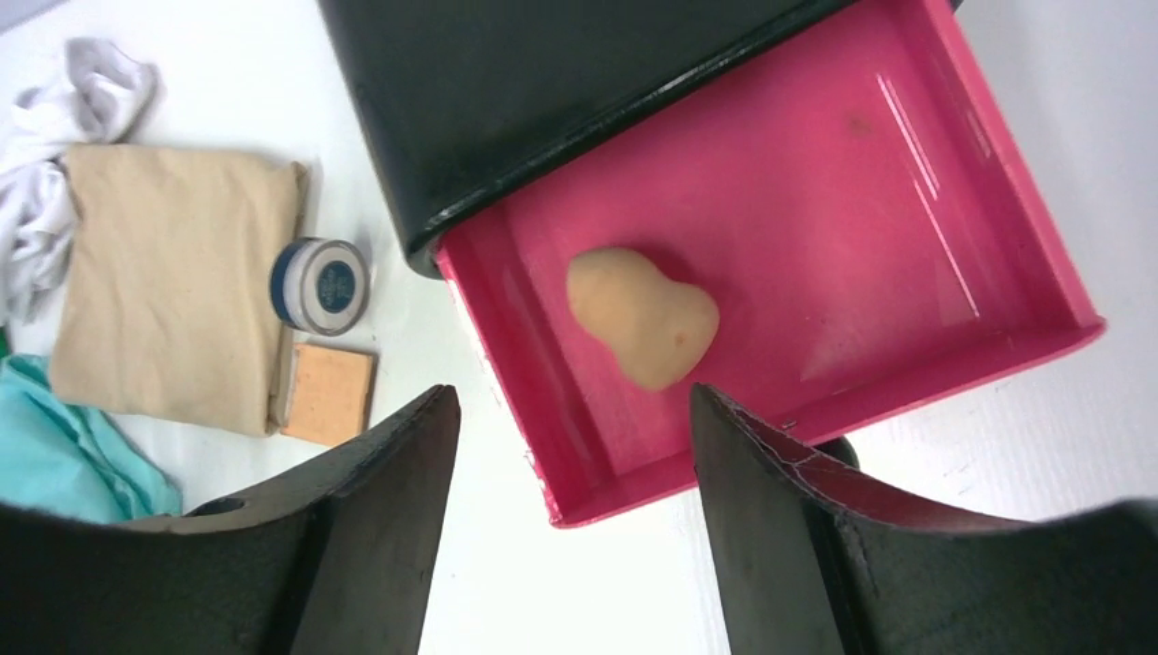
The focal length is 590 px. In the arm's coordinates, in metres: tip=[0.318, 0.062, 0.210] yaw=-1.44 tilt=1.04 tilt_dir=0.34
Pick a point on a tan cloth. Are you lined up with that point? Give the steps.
Tan cloth: pixel (171, 328)
Spot straight below the gripper: (644, 396)
Error right in the image ~ -0.388 m
Error up in the image ~ 0.051 m
Image right, in the arm's axes = (cos(yaw), sin(yaw)) = (cos(-1.44), sin(-1.44)) = (0.130, -0.991)
Image up, in the arm's axes = (-sin(yaw), cos(yaw)) = (0.991, 0.130)
Move = error right * image right + error up * image up = -0.388 * (0.130, -0.991) + 0.051 * (0.991, 0.130) = (0.000, 0.391) m
New position = tip + move = (0.318, 0.062) + (0.000, 0.391) = (0.318, 0.453) m
Distance to move = sqrt(0.000**2 + 0.391**2) = 0.391 m
Lined up (within 0.02 m)? 0.391 >= 0.02, so no
